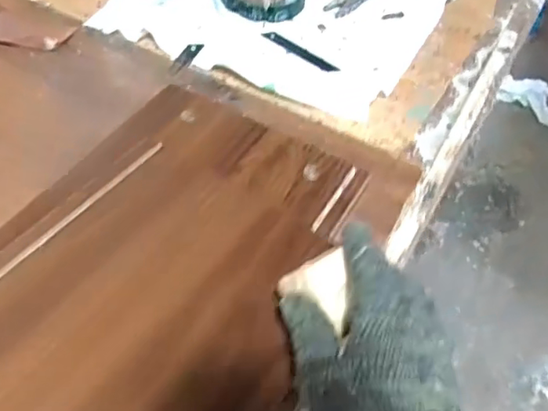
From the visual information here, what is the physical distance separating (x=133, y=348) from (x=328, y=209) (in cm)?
19.3

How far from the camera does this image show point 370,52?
64.5cm

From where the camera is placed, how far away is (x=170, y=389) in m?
0.344

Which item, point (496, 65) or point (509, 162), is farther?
point (509, 162)

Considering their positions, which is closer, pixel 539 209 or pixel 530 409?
pixel 530 409

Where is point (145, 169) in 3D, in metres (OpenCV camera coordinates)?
(-0.103, -0.028, 0.455)

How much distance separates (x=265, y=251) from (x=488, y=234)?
1399mm

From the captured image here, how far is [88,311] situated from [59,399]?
59 millimetres

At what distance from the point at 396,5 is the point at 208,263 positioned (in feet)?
1.512

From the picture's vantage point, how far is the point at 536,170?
1.895 m

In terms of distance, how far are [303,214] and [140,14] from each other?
332 mm

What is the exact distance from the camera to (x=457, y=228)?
160.0 cm

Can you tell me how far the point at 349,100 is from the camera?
584 millimetres

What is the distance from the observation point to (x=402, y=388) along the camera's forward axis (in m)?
0.297

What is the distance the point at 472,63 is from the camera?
0.653m

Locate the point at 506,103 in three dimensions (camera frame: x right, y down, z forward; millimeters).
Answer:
(812, -355, 2048)

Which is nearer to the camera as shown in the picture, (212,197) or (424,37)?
(212,197)

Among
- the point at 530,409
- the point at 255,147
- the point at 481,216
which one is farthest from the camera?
the point at 481,216

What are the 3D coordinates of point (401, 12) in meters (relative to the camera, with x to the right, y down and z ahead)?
(0.154, -0.233, 0.703)

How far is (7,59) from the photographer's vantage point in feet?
1.869

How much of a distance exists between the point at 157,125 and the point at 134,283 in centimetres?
16.9

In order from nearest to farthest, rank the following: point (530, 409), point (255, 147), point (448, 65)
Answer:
point (255, 147), point (448, 65), point (530, 409)

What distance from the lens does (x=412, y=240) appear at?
484 millimetres
